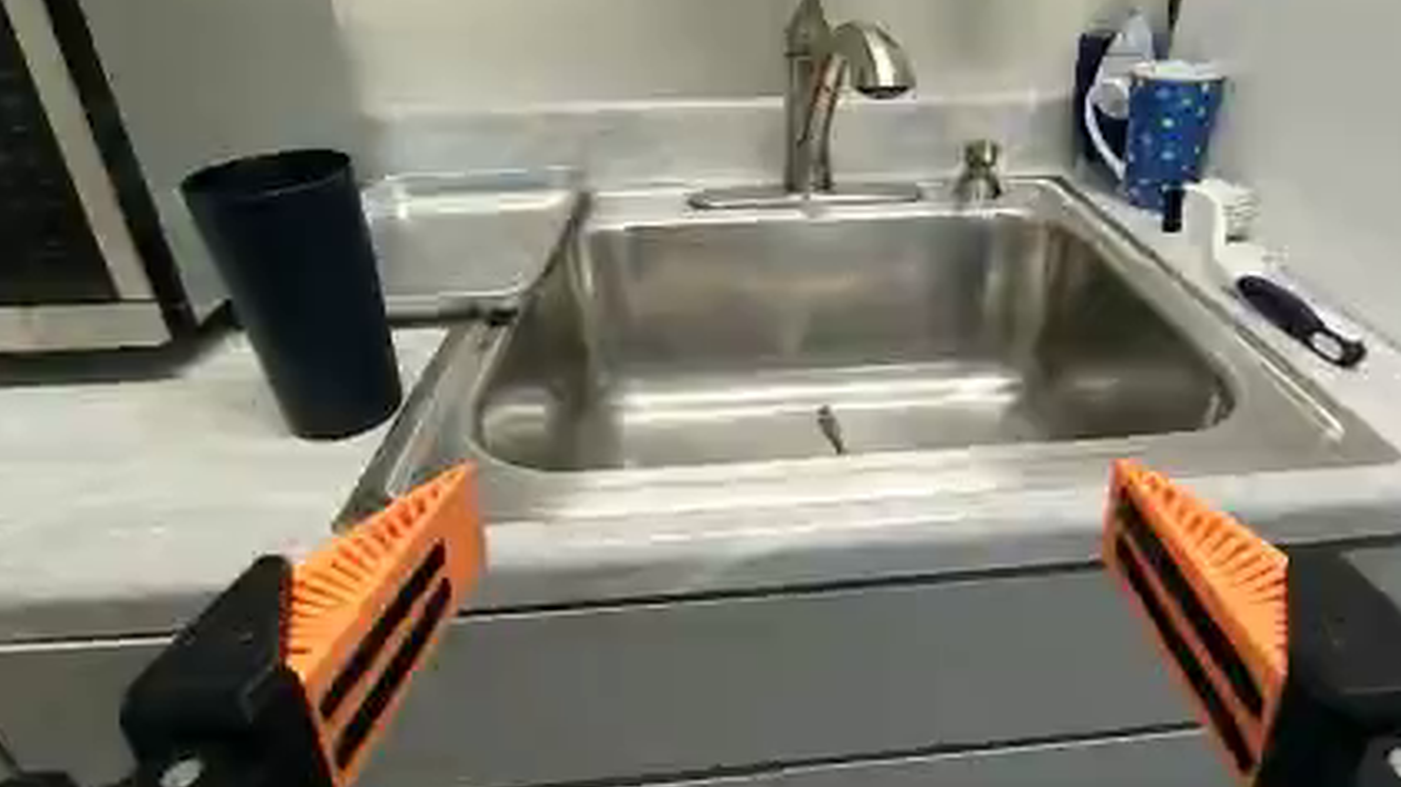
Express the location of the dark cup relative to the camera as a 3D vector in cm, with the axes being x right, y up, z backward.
(-29.1, 0.1, -47.4)
